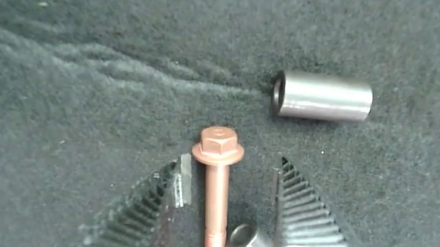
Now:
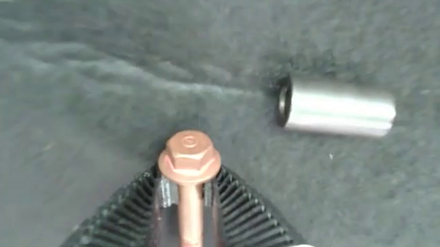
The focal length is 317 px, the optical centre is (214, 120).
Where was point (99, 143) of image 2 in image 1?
[107, 142]
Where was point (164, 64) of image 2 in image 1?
[174, 63]
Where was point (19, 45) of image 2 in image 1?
[48, 46]
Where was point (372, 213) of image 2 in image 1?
[365, 216]
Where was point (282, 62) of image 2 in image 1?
[274, 61]
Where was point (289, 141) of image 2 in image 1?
[283, 138]
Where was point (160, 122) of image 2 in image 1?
[166, 119]
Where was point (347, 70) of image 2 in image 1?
[328, 69]
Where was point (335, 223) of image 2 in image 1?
hidden
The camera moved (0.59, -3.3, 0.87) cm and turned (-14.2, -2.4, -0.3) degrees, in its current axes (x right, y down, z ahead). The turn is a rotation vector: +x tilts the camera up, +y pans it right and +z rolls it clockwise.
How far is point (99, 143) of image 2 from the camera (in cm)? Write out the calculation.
Same point in image 1: (107, 142)
Lens distortion: small
With the camera's turn undone = (107, 142) rotated by (14.2, 2.4, 0.3) degrees = (120, 62)
Parallax in y = 62 − 143 = -81 px
Pixels from centre = 62 − 120 = -58 px
Depth = (focal length × move down − pixels from centre × move ahead) / parallax = (317 × (-3.3) − (-58) × 0.87) / (-81) = (-1046.1 − (-50.46)) / (-81) = -995.64 / (-81) = 12.3 cm
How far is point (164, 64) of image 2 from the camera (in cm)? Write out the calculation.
Same point in image 1: (174, 63)
Lens distortion: small
With the camera's turn undone = (174, 63) rotated by (14.2, 2.4, 0.3) degrees = (185, -23)
Parallax in y = -23 − 64 = -87 px
Pixels from centre = -23 − 120 = -143 px
Depth = (focal length × move down − pixels from centre × move ahead) / parallax = (317 × (-3.3) − (-143) × 0.87) / (-87) = (-1046.1 − (-124.41)) / (-87) = -921.69 / (-87) = 10.6 cm
